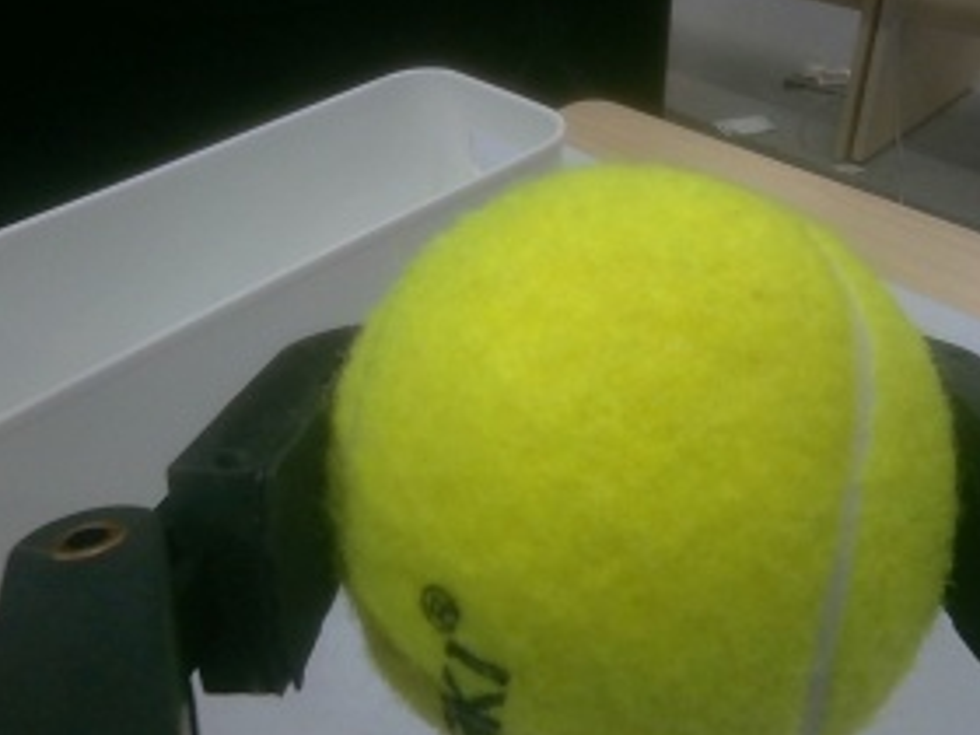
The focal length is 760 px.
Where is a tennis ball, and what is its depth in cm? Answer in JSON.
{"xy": [642, 463], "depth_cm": 6.2}
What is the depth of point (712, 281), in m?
0.067
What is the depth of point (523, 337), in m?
0.066
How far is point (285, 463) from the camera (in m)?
0.069
